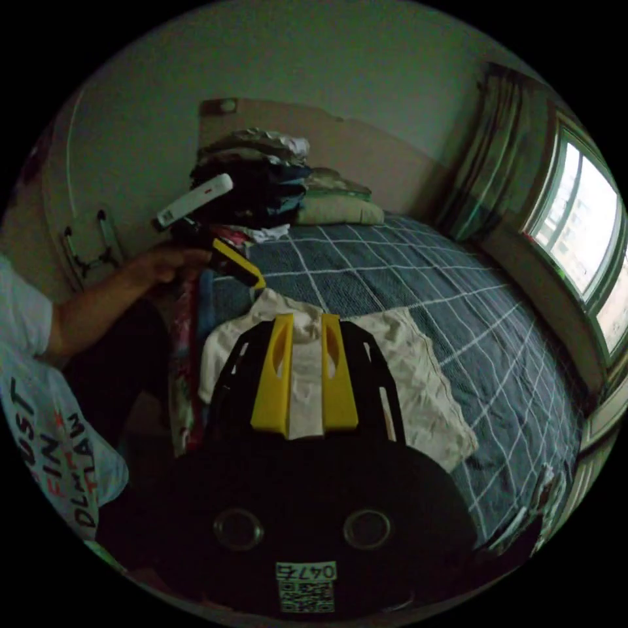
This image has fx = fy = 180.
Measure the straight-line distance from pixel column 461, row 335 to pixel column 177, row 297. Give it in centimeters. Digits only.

91.2

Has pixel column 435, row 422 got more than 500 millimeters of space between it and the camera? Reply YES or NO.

NO

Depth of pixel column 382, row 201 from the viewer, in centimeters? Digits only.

126.8

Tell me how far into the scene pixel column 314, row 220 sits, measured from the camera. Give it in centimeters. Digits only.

77.7

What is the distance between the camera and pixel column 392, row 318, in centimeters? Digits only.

49.7

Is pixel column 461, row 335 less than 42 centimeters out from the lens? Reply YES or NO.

NO

